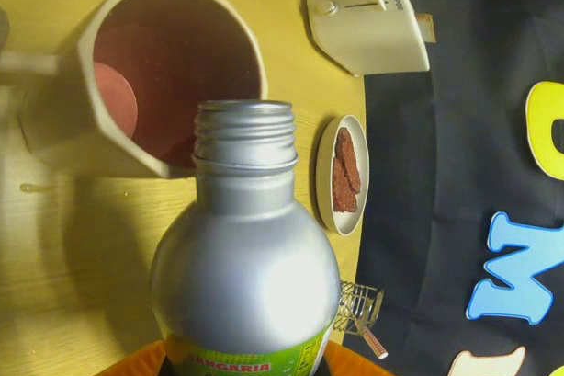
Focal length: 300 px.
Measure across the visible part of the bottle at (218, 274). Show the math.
Physical span ≈ 5.6 cm
Opposite edges: (151, 293), (329, 244)
Span in the image = √((329 - 151)² + (293 - 244)²) = 185 px
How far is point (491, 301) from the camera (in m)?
0.556
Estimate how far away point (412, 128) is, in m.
0.626
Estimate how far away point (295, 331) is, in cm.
7.9
